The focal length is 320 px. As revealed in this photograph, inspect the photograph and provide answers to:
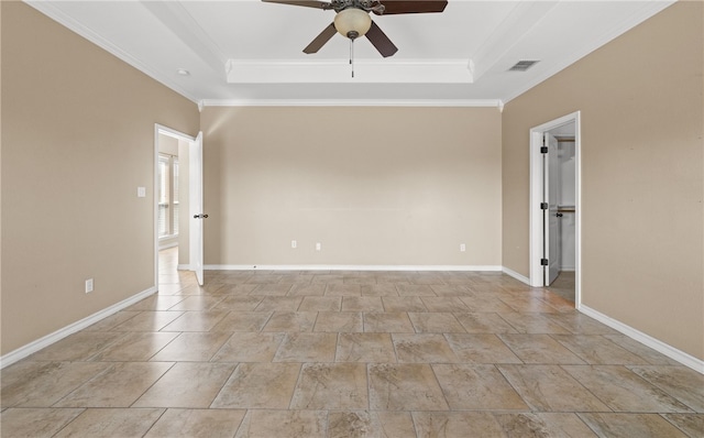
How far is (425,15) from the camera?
338cm

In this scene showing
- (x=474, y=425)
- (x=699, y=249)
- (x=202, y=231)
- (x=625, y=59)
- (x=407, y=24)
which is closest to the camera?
(x=474, y=425)

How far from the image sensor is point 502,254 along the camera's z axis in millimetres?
5445

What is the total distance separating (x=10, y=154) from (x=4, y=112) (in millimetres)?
300

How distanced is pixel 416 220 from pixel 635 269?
304 centimetres

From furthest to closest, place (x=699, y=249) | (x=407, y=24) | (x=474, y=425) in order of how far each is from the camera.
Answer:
(x=407, y=24), (x=699, y=249), (x=474, y=425)

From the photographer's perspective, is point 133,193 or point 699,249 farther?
point 133,193

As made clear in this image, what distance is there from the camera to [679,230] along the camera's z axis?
8.03 ft

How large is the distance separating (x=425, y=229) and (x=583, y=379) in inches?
137

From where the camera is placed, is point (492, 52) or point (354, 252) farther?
point (354, 252)

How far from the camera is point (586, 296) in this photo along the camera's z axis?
134 inches

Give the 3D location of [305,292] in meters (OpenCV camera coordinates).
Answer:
(-0.61, 0.96, 4.21)

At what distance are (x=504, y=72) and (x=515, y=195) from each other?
1.83 m

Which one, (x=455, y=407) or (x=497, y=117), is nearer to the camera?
(x=455, y=407)

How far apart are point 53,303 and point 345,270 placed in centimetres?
366

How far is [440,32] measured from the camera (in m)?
3.73

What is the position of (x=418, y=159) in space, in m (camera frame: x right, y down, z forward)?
(1.13, -1.02, 5.48)

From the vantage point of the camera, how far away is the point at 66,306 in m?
2.87

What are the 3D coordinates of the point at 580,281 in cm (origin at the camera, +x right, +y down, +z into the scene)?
(247, 67, 349)

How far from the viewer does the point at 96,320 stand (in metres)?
3.18

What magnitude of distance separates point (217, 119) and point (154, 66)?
1.49 meters

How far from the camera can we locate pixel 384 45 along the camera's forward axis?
3029mm

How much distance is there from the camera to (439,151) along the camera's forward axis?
547cm
